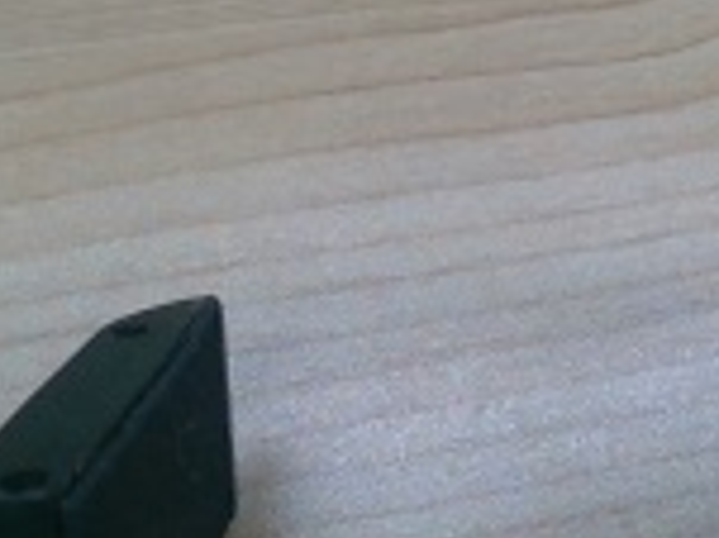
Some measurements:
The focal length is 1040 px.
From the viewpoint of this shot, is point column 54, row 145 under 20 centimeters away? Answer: Yes
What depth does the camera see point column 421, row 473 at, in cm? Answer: The distance between the lens and point column 421, row 473 is 11.1 centimeters.
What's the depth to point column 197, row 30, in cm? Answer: The estimated depth of point column 197, row 30 from the camera is 14.5 centimeters.
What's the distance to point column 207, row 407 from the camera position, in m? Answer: Point column 207, row 407 sits 0.086 meters from the camera.
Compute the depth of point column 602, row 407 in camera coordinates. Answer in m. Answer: The z-distance from the camera to point column 602, row 407 is 0.113 meters.
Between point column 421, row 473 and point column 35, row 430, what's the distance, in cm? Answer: The straight-line distance between point column 421, row 473 and point column 35, row 430 is 5.1 centimeters.
